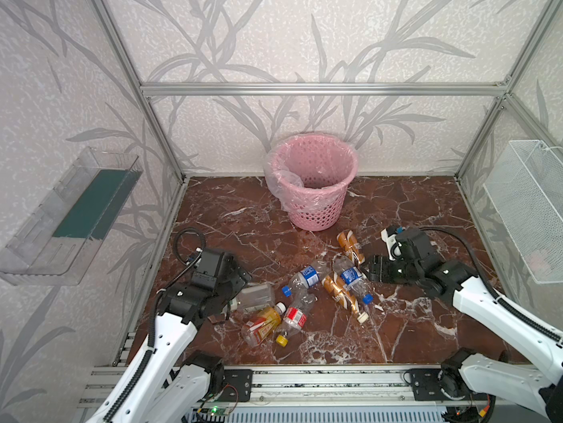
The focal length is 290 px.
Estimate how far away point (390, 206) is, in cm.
114.7
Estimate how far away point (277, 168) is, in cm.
91.3
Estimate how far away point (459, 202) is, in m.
1.159
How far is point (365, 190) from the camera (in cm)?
119.3
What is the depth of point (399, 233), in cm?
67.6
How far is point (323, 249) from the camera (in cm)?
101.9
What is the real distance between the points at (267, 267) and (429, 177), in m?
0.777
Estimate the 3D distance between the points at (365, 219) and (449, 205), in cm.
34.0
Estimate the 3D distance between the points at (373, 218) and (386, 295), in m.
0.298
